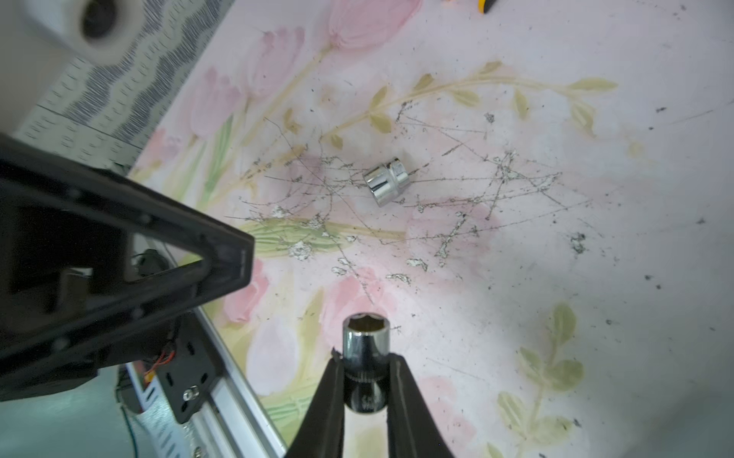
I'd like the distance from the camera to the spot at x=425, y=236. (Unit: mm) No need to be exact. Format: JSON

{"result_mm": 216}

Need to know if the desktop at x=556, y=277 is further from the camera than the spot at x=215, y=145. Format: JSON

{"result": false}

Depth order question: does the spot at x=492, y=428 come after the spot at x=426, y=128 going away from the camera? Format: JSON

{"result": false}

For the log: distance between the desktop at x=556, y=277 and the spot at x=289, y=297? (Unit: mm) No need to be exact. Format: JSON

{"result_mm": 223}

